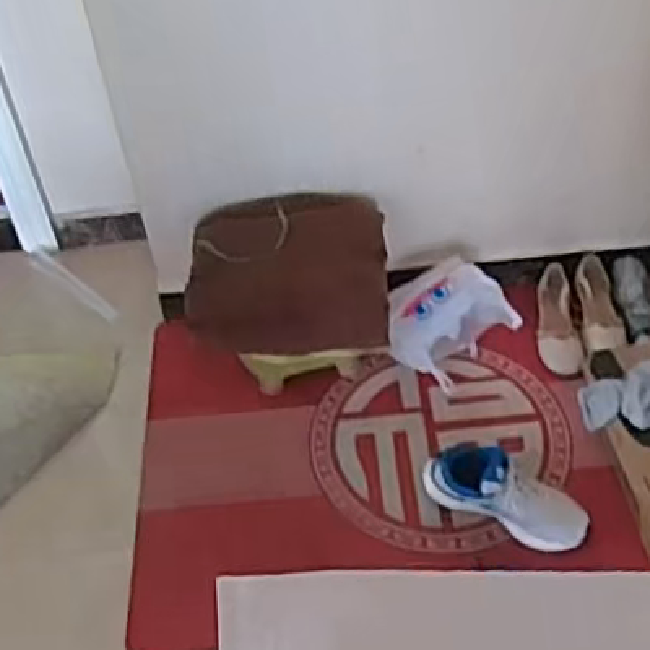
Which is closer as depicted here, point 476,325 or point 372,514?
point 372,514

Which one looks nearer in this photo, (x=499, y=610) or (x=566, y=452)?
(x=499, y=610)

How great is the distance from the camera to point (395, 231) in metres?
2.069

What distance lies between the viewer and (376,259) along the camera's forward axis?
183.1 centimetres

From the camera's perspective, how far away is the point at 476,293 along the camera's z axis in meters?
1.985

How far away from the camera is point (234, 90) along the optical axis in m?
1.865

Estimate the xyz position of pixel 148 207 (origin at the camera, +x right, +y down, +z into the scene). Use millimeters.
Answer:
(-361, -241, 1969)

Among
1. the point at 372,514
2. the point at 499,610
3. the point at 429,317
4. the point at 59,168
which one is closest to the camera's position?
the point at 499,610

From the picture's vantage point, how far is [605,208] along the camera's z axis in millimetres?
2088

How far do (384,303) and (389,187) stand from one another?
1.091ft

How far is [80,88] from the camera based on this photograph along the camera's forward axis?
2228 millimetres

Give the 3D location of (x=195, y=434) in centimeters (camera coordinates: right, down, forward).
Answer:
(-25.7, 21.9, 190.1)

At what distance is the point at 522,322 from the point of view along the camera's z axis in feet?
6.445

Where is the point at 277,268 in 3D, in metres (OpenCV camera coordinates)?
(-0.092, -0.107, 1.844)

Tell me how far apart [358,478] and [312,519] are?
124 mm

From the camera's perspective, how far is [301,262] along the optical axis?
1.847 m

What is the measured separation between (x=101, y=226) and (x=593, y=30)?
1.237 m

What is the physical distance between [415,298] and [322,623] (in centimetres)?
158.6

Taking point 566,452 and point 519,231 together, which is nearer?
point 566,452

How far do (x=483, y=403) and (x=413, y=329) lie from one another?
0.686 ft

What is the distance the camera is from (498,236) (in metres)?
2.117

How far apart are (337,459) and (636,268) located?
0.811 m

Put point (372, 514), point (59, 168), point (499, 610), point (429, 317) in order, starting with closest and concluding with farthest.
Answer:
point (499, 610) < point (372, 514) < point (429, 317) < point (59, 168)
